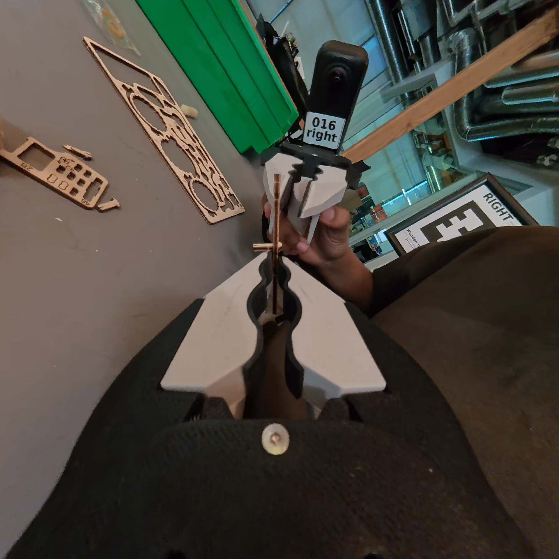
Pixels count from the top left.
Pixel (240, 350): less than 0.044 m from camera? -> no
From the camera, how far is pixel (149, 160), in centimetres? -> The camera is 18.9 cm from pixel (149, 160).
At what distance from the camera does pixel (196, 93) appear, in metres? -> It's roughly 0.338 m from the lens.
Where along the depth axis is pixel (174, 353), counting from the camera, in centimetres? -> Roughly 7.3 cm.
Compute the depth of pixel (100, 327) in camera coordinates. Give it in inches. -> The depth is 4.3 in.
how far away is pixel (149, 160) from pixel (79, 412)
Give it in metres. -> ~0.180 m
